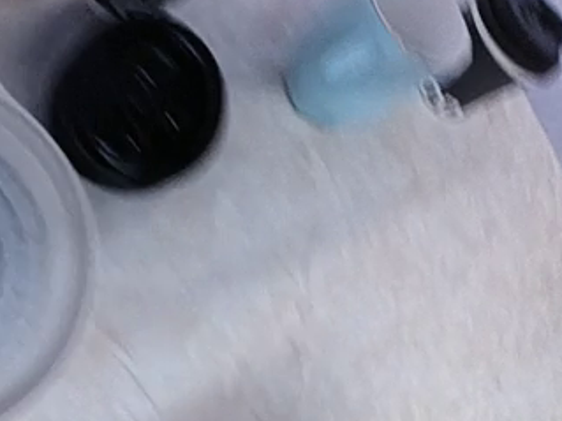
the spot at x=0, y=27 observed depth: 323 mm.
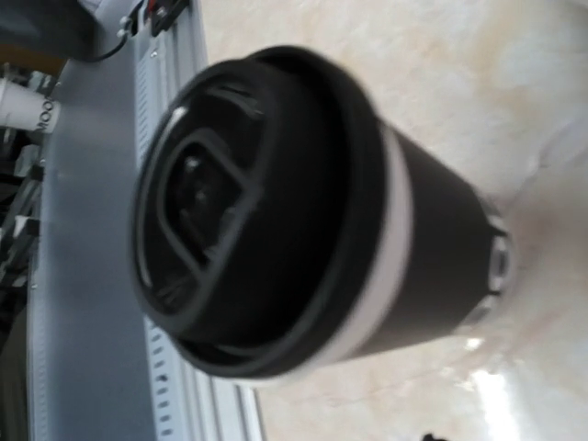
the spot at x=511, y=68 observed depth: 190 mm.
